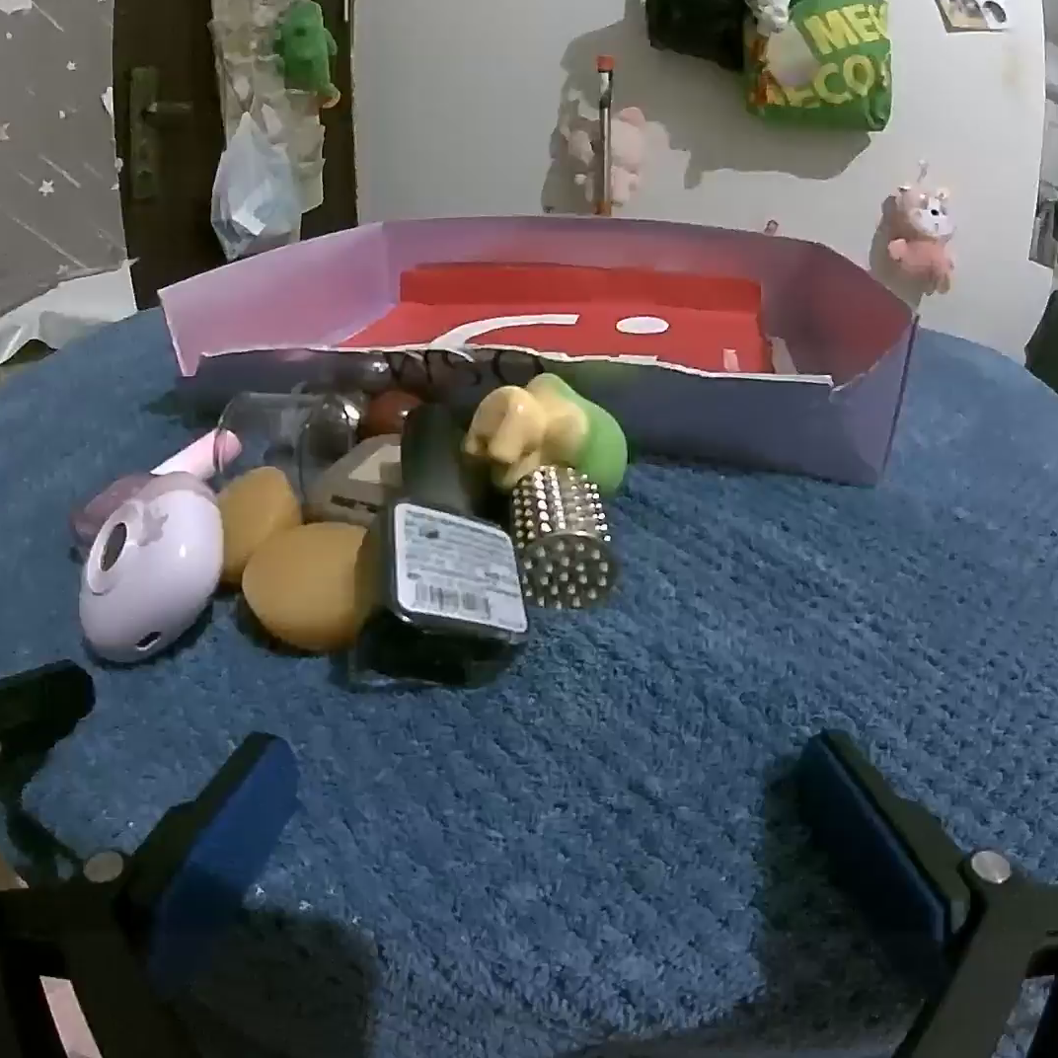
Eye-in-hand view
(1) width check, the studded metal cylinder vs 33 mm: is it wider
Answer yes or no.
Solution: No
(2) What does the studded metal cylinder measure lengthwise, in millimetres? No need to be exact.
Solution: 38 mm
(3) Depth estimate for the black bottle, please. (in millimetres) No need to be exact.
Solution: 124 mm
